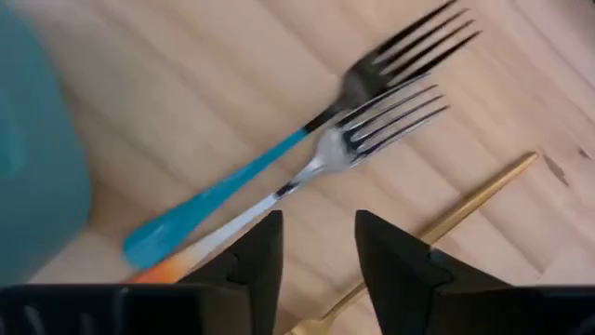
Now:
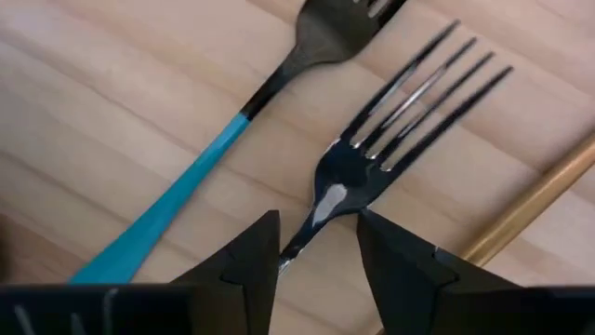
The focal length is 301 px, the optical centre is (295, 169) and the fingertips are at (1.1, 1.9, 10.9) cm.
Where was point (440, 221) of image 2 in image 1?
[404, 216]
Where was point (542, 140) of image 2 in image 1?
[467, 178]
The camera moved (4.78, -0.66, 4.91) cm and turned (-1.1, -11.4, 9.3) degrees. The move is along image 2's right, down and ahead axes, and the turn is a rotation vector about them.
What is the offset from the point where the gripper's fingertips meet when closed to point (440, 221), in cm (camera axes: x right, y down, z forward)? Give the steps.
Match in image 1: (404, 216)
Lens distortion: small
With the camera's turn undone = (404, 216) rotated by (1.1, 11.4, -9.3) degrees = (484, 189)
Parallax in x = 484 - 440 = 44 px
Pixels from centre = 484 - 295 = 189 px
Depth = (focal length * move right - pixels from centre * move ahead) / parallax = (301 * 4.78 - 189 * 4.91) / 44 = (1438.78 - 927.99) / 44 = 510.79 / 44 = 11.6 cm
Right of the camera = (x - centre x) * depth / focal length = (440 - 295) * 11.6 / 301 = 5.6 cm
Down from the camera = (y - centre y) * depth / focal length = (221 - 169) * 11.6 / 301 = 2.0 cm
From the fingertips = (right, down, depth) - fingertips = (5.6, 2.0, 11.6) - (1.1, 1.9, 10.9) = (4.5, 0.1, 0.7) cm
If I closed now, would that point be between the fingertips? maybe
